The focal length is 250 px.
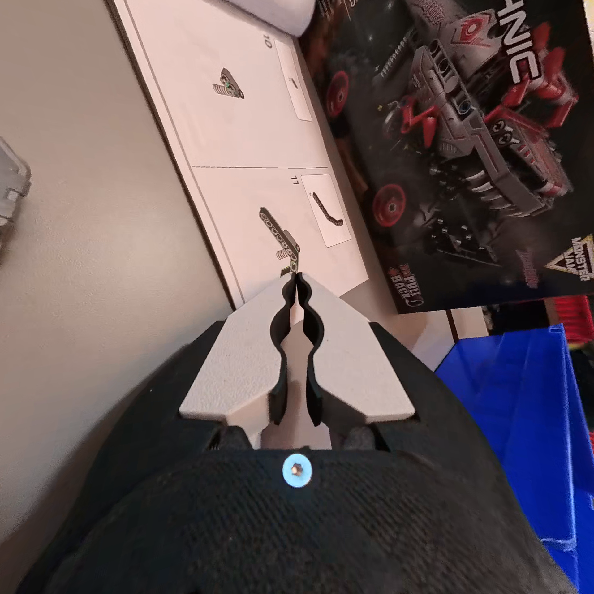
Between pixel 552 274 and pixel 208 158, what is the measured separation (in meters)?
0.221

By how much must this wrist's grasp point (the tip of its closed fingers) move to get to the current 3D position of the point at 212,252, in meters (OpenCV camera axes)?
(-0.042, -0.008, -0.028)

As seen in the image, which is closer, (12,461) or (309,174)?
(12,461)

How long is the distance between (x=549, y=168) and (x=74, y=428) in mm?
256

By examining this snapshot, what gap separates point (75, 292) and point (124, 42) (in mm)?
115

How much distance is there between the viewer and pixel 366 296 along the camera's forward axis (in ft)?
0.693

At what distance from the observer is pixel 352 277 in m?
0.201

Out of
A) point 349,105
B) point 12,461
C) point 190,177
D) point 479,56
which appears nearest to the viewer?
point 12,461

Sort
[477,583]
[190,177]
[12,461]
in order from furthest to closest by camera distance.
[190,177], [12,461], [477,583]

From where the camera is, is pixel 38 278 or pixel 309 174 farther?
pixel 309 174

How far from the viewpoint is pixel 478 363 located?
0.857ft

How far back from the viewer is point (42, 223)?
86 millimetres

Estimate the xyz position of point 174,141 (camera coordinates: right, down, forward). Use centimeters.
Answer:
(-5.9, -7.4, 11.9)

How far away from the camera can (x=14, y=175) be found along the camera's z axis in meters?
0.067

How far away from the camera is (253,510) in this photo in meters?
0.044

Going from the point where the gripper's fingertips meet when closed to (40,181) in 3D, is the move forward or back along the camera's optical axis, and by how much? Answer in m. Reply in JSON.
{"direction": "back", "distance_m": 0.066}

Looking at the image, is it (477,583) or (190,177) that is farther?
(190,177)

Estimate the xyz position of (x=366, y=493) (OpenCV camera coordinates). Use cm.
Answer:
(1.3, 3.7, 4.7)

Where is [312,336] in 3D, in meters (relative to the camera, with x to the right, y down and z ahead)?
(0.006, 0.017, 0.105)

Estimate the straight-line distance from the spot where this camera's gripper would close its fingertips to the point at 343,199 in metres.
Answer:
0.097

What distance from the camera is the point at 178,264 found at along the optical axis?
0.113 metres

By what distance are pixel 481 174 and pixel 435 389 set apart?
16.3 centimetres

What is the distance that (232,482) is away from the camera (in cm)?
4.8

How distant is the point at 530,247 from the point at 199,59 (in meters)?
0.228

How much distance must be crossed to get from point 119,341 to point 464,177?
218mm

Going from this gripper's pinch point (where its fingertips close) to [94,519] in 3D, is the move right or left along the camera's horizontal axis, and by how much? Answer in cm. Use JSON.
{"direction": "left", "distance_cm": 3.7}

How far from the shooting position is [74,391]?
8.5cm
